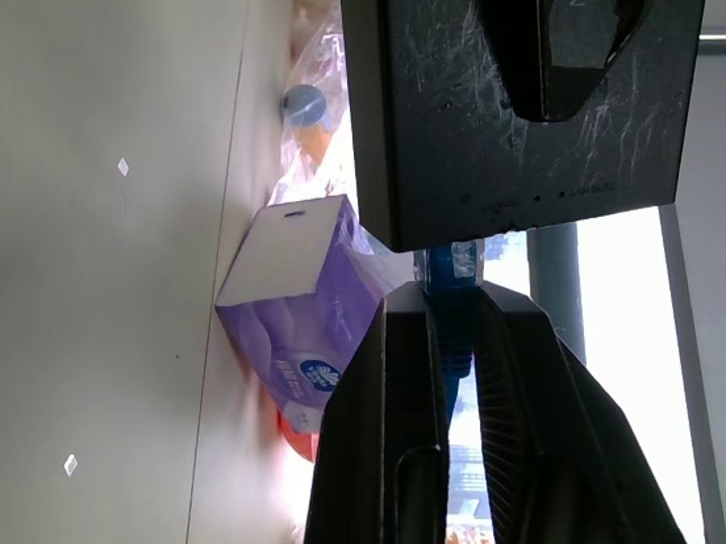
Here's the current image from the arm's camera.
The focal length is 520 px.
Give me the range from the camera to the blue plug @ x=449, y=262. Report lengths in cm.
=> 8.5 cm
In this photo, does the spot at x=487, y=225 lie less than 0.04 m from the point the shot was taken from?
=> No
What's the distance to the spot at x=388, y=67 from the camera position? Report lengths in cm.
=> 6.5 cm
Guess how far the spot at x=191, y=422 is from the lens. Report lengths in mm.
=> 238 mm
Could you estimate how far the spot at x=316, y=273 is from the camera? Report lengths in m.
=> 0.261 m
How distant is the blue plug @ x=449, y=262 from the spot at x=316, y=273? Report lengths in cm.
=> 18.1 cm
